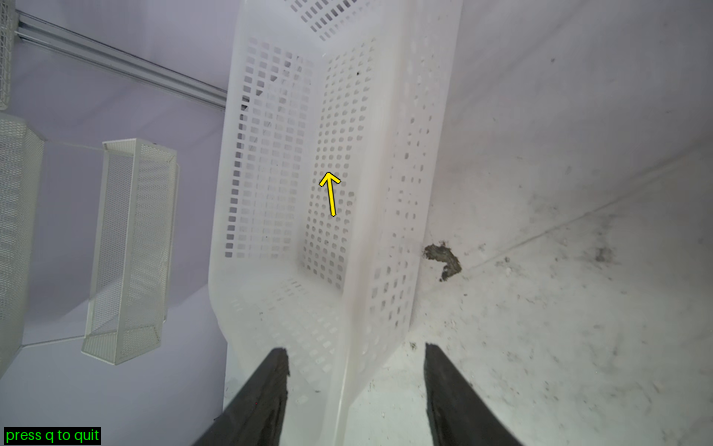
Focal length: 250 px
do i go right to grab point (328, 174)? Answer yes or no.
no
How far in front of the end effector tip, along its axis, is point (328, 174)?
That'd be 9.3 in.
